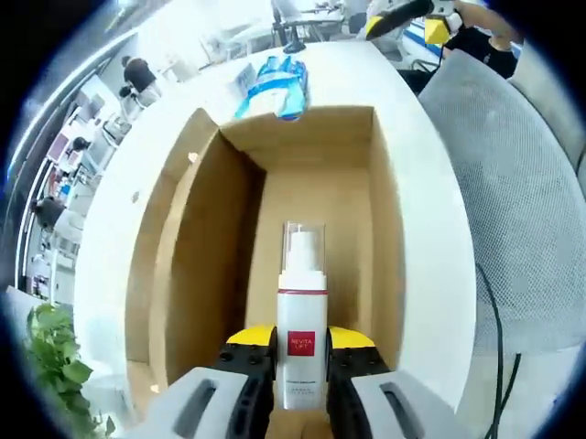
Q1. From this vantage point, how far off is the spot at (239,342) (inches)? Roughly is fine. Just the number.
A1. 3

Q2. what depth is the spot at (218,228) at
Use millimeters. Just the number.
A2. 172

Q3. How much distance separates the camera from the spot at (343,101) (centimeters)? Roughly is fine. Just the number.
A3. 26

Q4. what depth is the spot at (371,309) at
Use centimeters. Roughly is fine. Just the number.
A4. 16

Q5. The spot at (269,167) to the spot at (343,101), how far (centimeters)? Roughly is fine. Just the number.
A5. 19

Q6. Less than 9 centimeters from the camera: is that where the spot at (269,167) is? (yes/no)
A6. no

